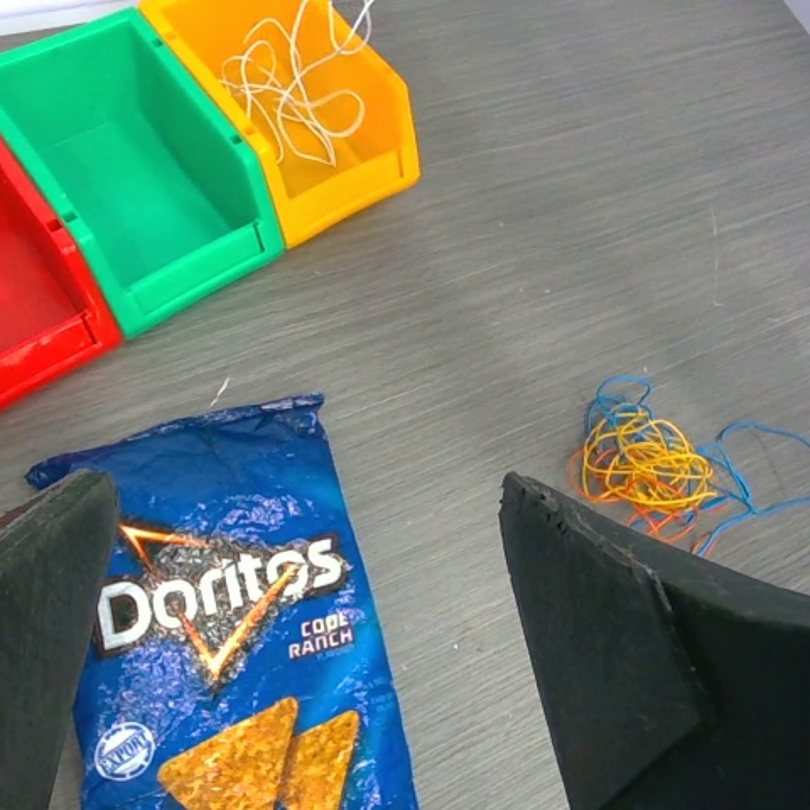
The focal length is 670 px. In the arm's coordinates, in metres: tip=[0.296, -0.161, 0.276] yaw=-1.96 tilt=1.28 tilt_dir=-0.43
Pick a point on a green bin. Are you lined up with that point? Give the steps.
Green bin: pixel (135, 156)
Where the gripper would land if lowered straight down: (251, 604)
Error right in the image ≈ -0.096 m
Error up in the image ≈ 0.310 m
Image right, in the arm's axes = (cos(yaw), sin(yaw)) = (cos(-1.96), sin(-1.96)) = (-0.379, -0.925)
Image up, in the arm's axes = (-sin(yaw), cos(yaw)) = (0.925, -0.379)
Move = error right × image right + error up × image up = -0.096 × (-0.379, -0.925) + 0.310 × (0.925, -0.379) = (0.323, -0.029) m
Target = tip + move = (0.296, -0.161) + (0.323, -0.029) = (0.619, -0.190) m
Length of the move = √(0.323² + (-0.029)²) = 0.324 m
Lined up (within 0.02 m)? 0.324 ≥ 0.02, so no
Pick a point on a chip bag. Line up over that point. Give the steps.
Chip bag: pixel (237, 692)
Where the gripper would land if lowered straight down: (251, 604)
Error right in the image ≈ -0.006 m
Error up in the image ≈ -0.045 m
Image right, in the arm's axes = (cos(yaw), sin(yaw)) = (cos(-1.96), sin(-1.96)) = (-0.379, -0.925)
Image up, in the arm's axes = (-sin(yaw), cos(yaw)) = (0.925, -0.379)
Move = error right × image right + error up × image up = -0.006 × (-0.379, -0.925) + (-0.045) × (0.925, -0.379) = (-0.039, 0.023) m
Target = tip + move = (0.296, -0.161) + (-0.039, 0.023) = (0.257, -0.138) m
Length of the move = √((-0.039)² + 0.023²) = 0.045 m
Lined up before moving (within 0.02 m)? 0.045 ≥ 0.02, so no
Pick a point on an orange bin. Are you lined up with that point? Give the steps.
Orange bin: pixel (206, 32)
Where the gripper would land if lowered straight down: (251, 604)
Error right in the image ≈ -0.051 m
Error up in the image ≈ 0.390 m
Image right, in the arm's axes = (cos(yaw), sin(yaw)) = (cos(-1.96), sin(-1.96)) = (-0.379, -0.925)
Image up, in the arm's axes = (-sin(yaw), cos(yaw)) = (0.925, -0.379)
Move = error right × image right + error up × image up = -0.051 × (-0.379, -0.925) + 0.390 × (0.925, -0.379) = (0.380, -0.101) m
Target = tip + move = (0.296, -0.161) + (0.380, -0.101) = (0.676, -0.262) m
Length of the move = √(0.380² + (-0.101)²) = 0.393 m
Lined up (within 0.02 m)? 0.393 ≥ 0.02, so no
